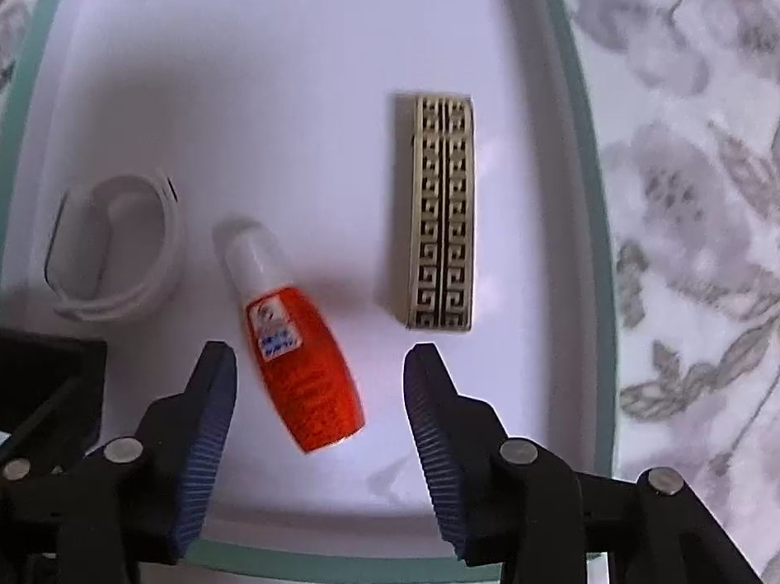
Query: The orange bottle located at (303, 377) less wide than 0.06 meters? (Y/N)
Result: Y
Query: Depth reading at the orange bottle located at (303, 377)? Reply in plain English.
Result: As far as I can tell, the orange bottle located at (303, 377) is 0.15 meters from the camera.
